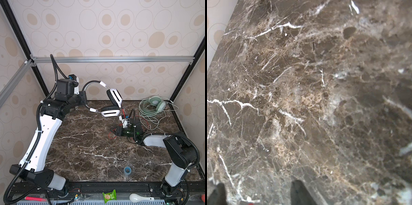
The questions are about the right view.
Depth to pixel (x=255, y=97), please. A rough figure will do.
Close to 0.29 meters.
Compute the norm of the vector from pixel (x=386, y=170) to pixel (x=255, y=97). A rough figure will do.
That's roughly 0.21 meters.
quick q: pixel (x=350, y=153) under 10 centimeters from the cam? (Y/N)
N.
